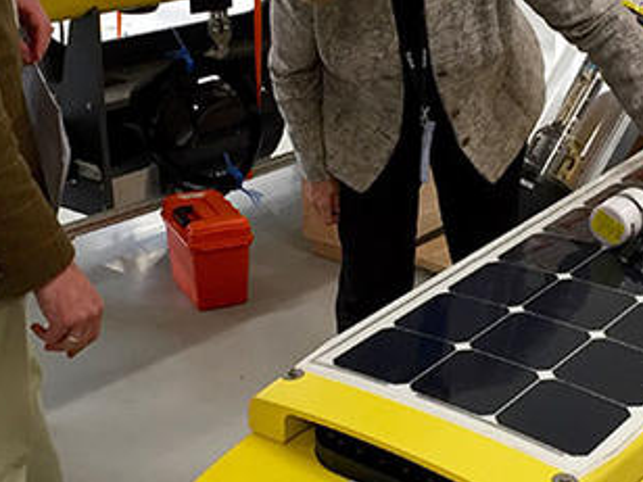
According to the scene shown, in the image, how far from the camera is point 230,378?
9.92ft

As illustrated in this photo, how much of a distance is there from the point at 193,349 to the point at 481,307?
61.6 inches

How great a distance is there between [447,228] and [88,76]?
135 centimetres

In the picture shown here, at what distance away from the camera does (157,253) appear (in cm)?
379

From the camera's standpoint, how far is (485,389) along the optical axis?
1.52 m

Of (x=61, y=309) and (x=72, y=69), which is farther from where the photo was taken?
(x=72, y=69)

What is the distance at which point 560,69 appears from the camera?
12.7 feet

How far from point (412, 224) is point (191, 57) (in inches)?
56.2

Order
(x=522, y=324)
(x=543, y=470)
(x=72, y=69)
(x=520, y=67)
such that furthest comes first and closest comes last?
(x=72, y=69) → (x=520, y=67) → (x=522, y=324) → (x=543, y=470)

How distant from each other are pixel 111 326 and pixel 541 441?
6.76ft

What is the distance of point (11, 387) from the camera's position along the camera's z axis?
5.63ft

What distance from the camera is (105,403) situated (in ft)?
9.62

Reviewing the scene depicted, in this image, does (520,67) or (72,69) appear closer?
(520,67)

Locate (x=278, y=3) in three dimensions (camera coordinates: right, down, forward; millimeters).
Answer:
(-73, -408, 2077)

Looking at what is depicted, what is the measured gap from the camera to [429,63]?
6.67ft

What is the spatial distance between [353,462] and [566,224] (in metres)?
0.68

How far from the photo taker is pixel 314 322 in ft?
10.8

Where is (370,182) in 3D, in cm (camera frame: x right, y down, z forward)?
(9, -10, 217)

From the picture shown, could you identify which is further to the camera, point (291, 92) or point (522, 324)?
point (291, 92)

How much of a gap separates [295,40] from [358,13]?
0.13m

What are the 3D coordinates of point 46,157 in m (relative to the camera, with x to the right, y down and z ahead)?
(-0.40, -0.12, 1.79)

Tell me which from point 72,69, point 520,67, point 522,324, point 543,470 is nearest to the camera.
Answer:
point 543,470

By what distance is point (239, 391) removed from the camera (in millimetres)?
2966
